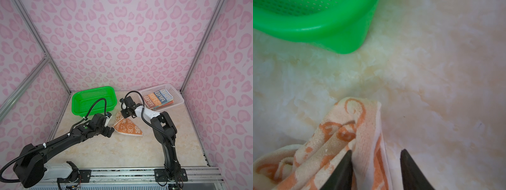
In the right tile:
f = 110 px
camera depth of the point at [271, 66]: 16.8 centimeters
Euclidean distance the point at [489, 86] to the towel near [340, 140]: 20.8 centimeters
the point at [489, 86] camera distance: 15.3 centimeters
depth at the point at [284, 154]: 13.0 centimeters
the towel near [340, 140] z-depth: 11.4 centimeters
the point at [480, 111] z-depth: 14.9 centimeters
